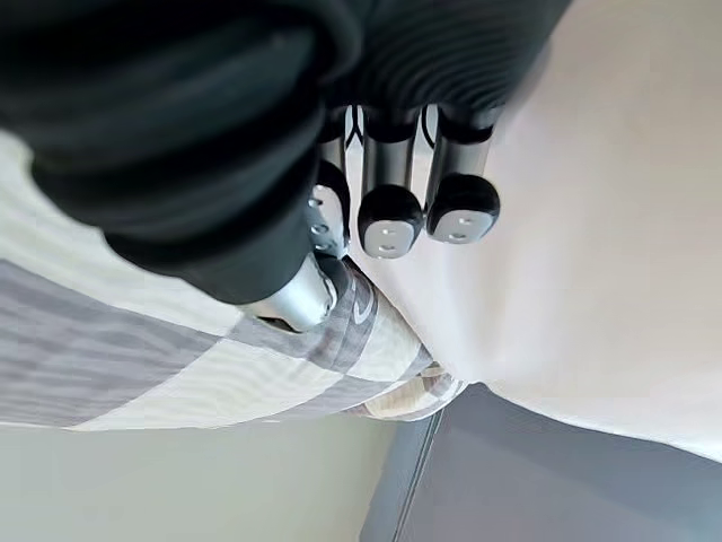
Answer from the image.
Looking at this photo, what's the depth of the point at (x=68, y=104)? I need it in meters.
Depth: 0.040 meters.
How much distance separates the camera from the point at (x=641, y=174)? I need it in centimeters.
The depth is 13.8 centimeters.
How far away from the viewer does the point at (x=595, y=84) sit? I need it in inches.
The point at (x=595, y=84) sits about 5.1 inches away.
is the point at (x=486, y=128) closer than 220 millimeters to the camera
yes
